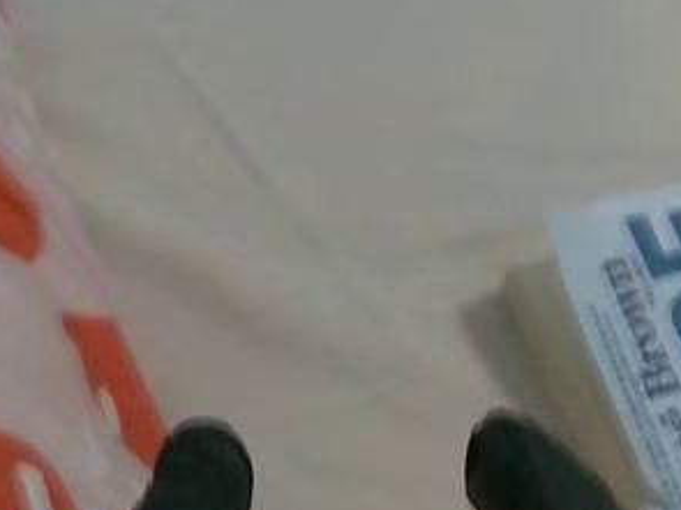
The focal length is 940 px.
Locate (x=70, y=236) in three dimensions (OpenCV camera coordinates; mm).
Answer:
(-89, -6, 309)

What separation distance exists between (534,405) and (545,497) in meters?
0.248

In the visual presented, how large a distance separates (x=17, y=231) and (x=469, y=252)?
178mm

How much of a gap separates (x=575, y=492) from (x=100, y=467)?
17.3 cm

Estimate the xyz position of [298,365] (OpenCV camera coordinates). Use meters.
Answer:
(-0.016, 0.041, 0.346)

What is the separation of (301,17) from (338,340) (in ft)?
0.705

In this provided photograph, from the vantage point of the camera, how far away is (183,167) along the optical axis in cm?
42.5

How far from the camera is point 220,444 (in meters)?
0.102

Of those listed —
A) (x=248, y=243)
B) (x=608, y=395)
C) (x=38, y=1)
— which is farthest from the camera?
(x=38, y=1)

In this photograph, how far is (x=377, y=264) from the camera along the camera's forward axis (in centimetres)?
37.8

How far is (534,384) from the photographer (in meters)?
0.333

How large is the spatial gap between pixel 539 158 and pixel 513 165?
0.038ft

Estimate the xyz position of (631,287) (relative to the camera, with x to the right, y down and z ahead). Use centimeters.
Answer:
(10.1, 1.2, 33.3)

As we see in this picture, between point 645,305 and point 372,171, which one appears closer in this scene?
point 645,305

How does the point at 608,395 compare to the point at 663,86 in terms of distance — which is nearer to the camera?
the point at 608,395

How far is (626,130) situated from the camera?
1.392 feet

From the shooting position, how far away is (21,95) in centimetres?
38.2

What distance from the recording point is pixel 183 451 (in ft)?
0.332

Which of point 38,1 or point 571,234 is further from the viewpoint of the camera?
point 38,1

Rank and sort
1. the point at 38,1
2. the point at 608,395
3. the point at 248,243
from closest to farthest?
1. the point at 608,395
2. the point at 248,243
3. the point at 38,1

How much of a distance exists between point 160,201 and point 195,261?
41 mm

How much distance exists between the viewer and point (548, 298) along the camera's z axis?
35.4 centimetres

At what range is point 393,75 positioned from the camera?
0.461 meters
